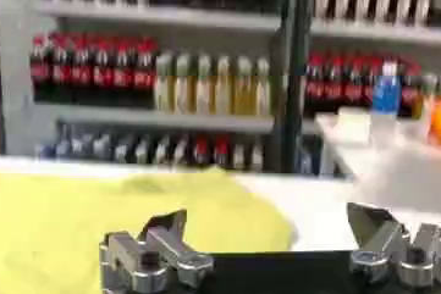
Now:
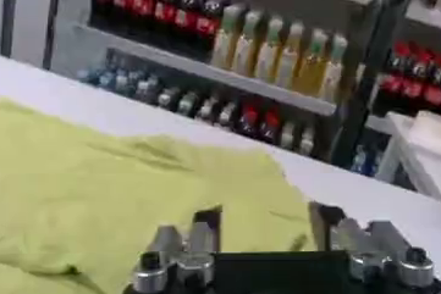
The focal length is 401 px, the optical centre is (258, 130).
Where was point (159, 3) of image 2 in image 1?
[96, 68]
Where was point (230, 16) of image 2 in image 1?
[162, 65]
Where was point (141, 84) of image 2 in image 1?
[96, 145]
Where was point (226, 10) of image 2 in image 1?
[158, 61]
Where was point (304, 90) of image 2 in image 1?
[244, 113]
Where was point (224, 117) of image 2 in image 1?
[178, 155]
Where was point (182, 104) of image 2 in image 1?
[138, 153]
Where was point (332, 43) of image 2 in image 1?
[257, 69]
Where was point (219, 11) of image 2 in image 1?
[152, 63]
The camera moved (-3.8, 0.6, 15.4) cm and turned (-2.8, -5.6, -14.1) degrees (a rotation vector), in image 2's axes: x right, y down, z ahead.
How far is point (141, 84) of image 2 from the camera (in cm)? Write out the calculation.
In image 1: (96, 145)
Lens distortion: small
With the camera's turn undone = (96, 145) rotated by (2.8, 5.6, 14.1) degrees = (143, 91)
Parallax in y = 91 - 84 = 7 px, too small to triangulate
Estimated depth ≈ 131.7 cm
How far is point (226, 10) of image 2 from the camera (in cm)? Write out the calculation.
In image 1: (158, 61)
Lens distortion: small
With the camera's turn undone = (158, 61) rotated by (2.8, 5.6, 14.1) degrees = (219, 25)
Parallax in y = 25 - 10 = 15 px
Pixels from centre = 25 - 130 = -105 px
Depth = (focal length * move down - pixels from centre * move ahead) / parallax = (401 * 0.6 - (-105) * 15.4) / 15 = (240.6 - (-1617)) / 15 = 1857.6 / 15 = 123.8 cm
